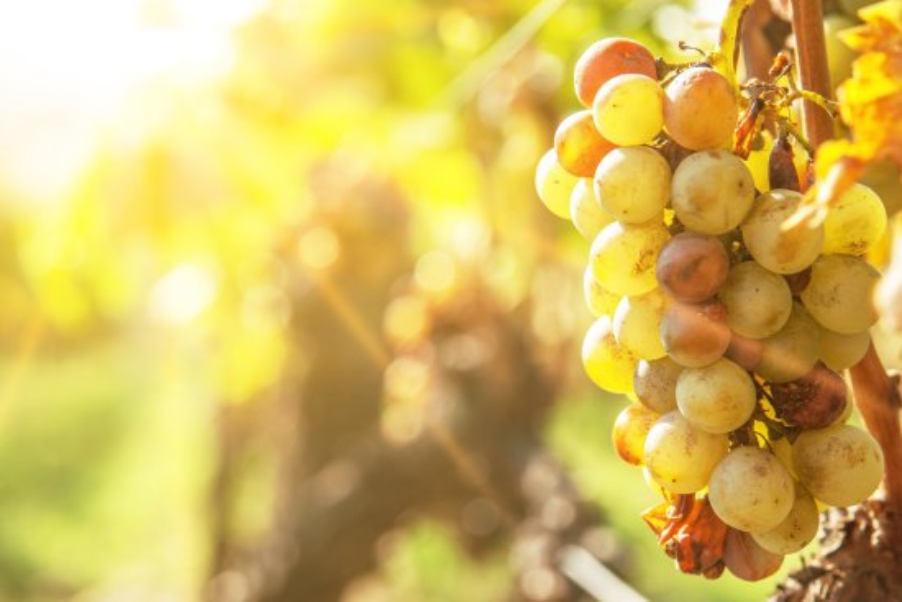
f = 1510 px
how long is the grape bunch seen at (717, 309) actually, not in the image 11.1 centimeters.
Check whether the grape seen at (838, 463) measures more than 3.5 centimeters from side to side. No.
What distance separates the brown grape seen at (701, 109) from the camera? 30.0 centimeters.
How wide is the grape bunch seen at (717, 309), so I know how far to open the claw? 6.2 centimeters.
